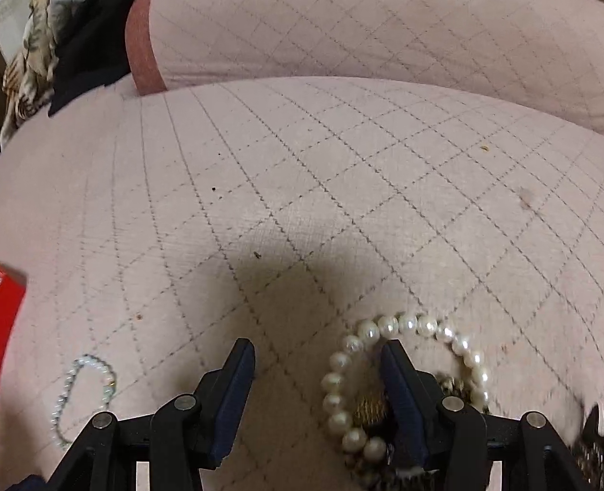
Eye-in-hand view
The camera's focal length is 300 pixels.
how far between the spot at (253, 89) and the spot at (247, 141)
[a] 37.6cm
[b] 70.9cm
[c] 19.9cm
[d] 10.6cm
d
Tell me which of the spot at (391, 444) and the spot at (191, 343) sits nearer to the lens.
[a] the spot at (391, 444)
[b] the spot at (191, 343)
a
What is the distance between the camera and the spot at (369, 454)?
[a] 4.2cm
[b] 2.1cm
[c] 8.6cm
c
In terms of depth, which comes first from the camera: the spot at (368, 451) or the spot at (247, 141)?
[a] the spot at (368, 451)
[b] the spot at (247, 141)
a
Let me know the depth of the spot at (253, 89).
[a] 51.3cm
[b] 27.5cm
[c] 95.6cm
b
Depth of the spot at (477, 317) from the viewer?
[a] 11.7cm
[b] 17.5cm
[c] 26.4cm
a
Not the pixel distance, the real one: how far is the spot at (477, 317) from the spot at (191, 343)?
[a] 13.8cm
[b] 22.3cm
a
